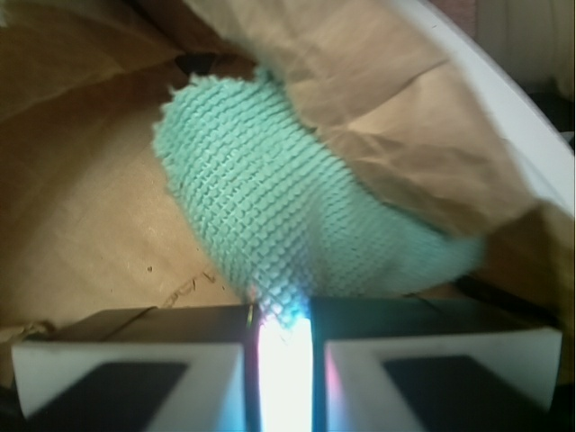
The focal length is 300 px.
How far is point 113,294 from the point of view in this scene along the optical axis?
0.14 m

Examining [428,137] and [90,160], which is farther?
[90,160]

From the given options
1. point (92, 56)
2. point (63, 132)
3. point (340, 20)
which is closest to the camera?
point (340, 20)

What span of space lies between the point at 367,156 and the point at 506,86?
177mm

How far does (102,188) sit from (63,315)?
0.214 feet

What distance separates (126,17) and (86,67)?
2.7 cm

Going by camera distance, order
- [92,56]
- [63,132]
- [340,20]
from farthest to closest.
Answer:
[63,132], [92,56], [340,20]

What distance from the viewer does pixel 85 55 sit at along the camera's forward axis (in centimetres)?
8.1

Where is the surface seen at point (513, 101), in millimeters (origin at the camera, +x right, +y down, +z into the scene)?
(147, -73, 168)

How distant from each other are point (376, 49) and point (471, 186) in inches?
1.23

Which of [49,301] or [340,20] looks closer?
[340,20]

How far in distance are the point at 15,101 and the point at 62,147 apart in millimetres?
46

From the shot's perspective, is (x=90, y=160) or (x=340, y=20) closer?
(x=340, y=20)

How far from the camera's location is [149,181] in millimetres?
144

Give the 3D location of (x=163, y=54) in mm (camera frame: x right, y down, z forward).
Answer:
(-33, -50, 86)

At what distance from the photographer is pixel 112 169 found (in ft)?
0.47

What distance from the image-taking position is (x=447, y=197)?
59 millimetres

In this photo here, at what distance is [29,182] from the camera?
0.440 ft

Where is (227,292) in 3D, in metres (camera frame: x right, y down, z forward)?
(-0.023, 0.036, 0.147)

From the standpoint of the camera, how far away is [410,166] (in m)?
0.06

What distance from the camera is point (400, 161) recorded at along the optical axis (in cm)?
5.9

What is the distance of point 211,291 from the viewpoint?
146mm

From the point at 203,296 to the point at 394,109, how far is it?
12.2cm
